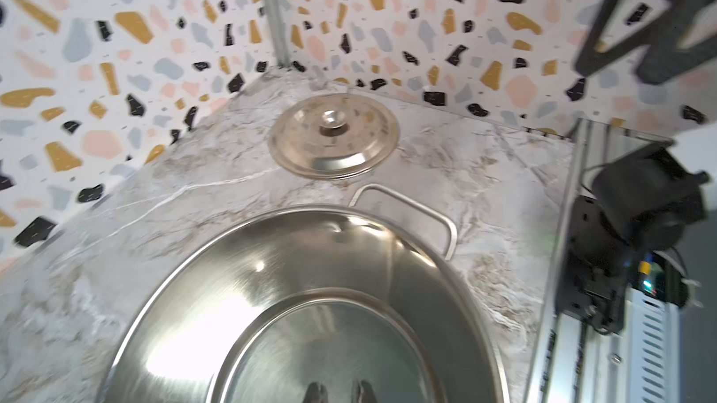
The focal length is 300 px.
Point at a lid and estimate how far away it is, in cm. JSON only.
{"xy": [336, 134], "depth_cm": 57.4}
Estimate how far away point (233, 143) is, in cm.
60.4
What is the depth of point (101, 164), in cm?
54.7
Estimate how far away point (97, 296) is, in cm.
42.1
